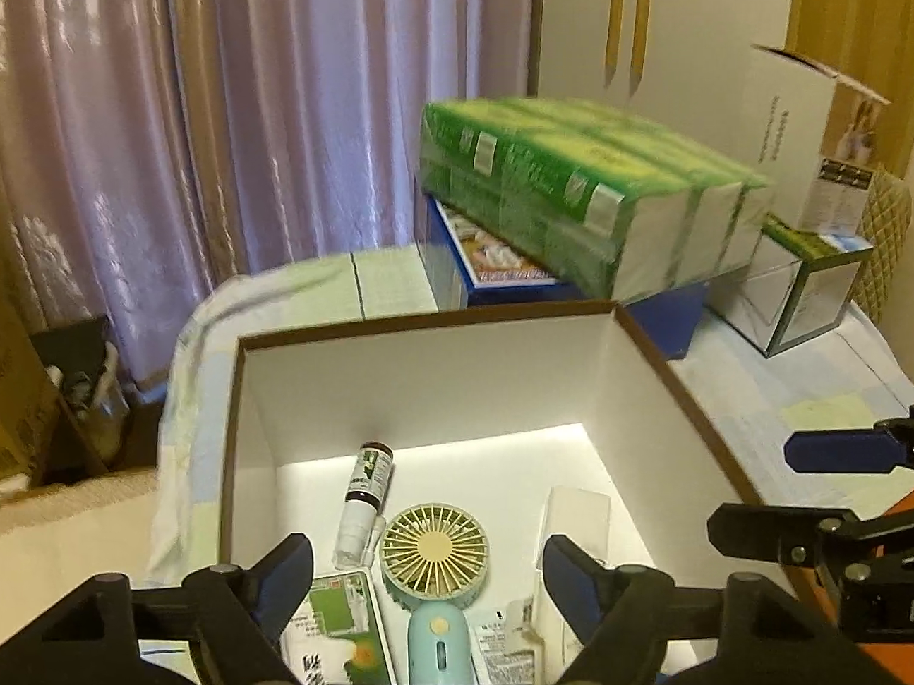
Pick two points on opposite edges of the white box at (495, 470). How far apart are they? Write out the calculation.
Actual size ~ 18.2 cm
Edge pixels: (482, 308), (506, 604)
Size in the image = sqrt((506 - 482)**2 + (604 - 308)**2) = 297 px
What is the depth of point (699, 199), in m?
0.336
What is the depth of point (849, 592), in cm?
9.1
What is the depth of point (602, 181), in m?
0.316
